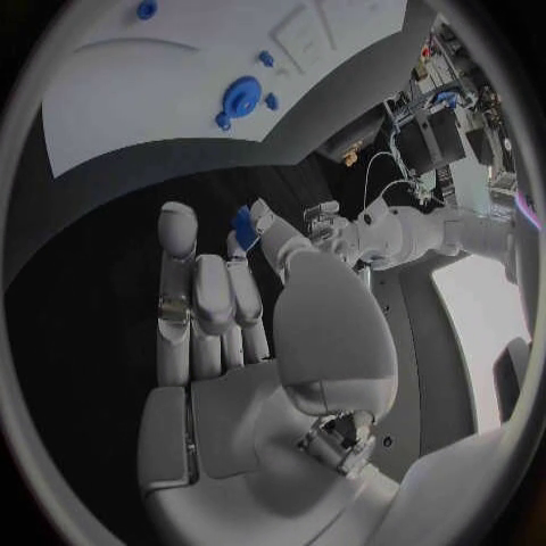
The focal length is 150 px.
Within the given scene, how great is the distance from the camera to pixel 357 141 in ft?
3.902

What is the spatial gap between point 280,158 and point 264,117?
31.2cm

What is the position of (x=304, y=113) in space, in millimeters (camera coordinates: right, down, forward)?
(91, -329, 308)

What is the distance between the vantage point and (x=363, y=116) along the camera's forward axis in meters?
0.962

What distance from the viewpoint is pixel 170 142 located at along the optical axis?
6.71 inches

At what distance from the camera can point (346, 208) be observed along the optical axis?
234.9 cm

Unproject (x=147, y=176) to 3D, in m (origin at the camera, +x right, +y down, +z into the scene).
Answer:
(-0.204, -0.128, 0.189)

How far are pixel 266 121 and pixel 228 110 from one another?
0.424 feet

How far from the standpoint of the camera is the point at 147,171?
0.591ft

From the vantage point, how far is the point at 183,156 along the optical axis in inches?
8.62

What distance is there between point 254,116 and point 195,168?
0.490 feet

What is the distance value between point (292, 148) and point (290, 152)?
1.15 inches

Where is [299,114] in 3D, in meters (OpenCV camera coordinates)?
(0.078, -0.322, 0.305)

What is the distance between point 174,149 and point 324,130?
0.545 m

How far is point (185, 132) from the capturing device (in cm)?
17.0

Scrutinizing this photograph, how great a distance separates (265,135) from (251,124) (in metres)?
0.090

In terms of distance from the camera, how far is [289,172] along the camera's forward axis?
142.1 cm

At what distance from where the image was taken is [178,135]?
164 millimetres
